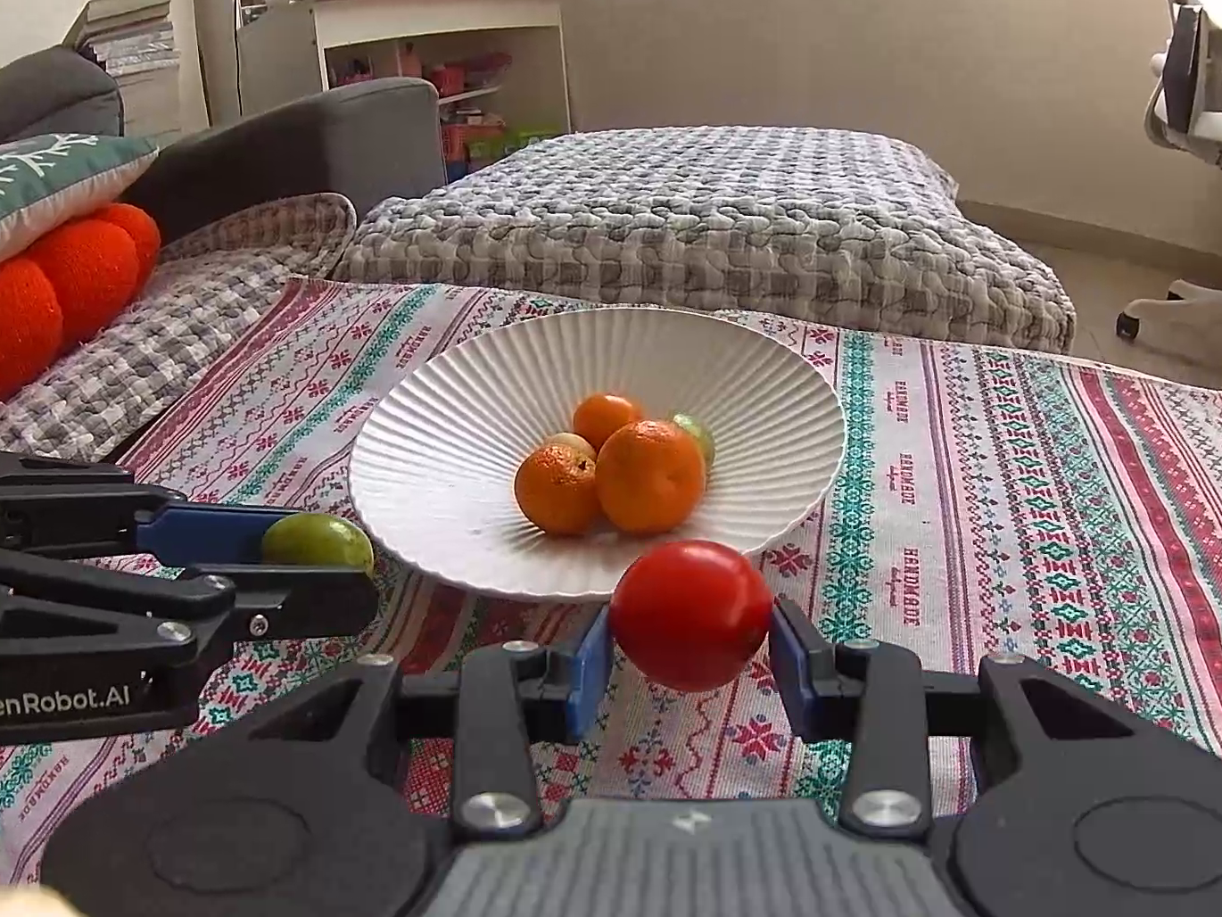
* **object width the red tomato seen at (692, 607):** 1.2in.
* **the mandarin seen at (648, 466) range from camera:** 9.2in.
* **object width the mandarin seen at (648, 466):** 1.6in.
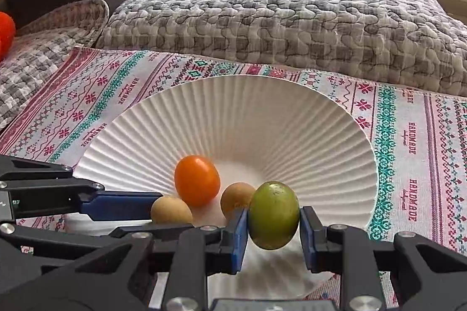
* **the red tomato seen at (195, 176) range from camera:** 8.0in.
